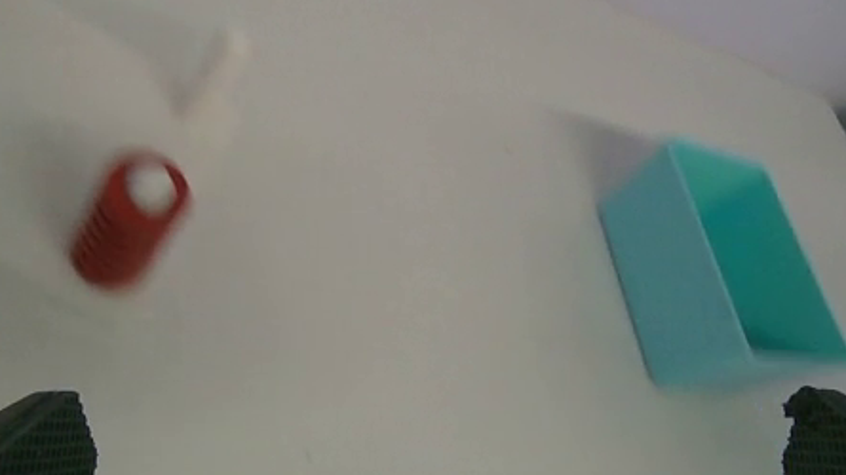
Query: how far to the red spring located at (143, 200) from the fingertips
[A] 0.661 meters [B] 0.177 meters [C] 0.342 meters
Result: [B]
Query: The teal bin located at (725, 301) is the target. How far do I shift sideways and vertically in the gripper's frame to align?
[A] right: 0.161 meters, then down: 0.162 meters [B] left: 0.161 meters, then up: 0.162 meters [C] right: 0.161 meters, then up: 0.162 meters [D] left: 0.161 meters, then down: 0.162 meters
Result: [A]
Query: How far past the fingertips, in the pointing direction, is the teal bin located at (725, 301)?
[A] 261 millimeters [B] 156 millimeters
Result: [A]
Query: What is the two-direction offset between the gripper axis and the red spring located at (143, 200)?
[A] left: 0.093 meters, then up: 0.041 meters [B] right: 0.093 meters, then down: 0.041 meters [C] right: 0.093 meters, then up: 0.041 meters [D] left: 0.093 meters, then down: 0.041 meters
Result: [D]
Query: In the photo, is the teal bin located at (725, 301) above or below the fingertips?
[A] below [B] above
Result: [B]
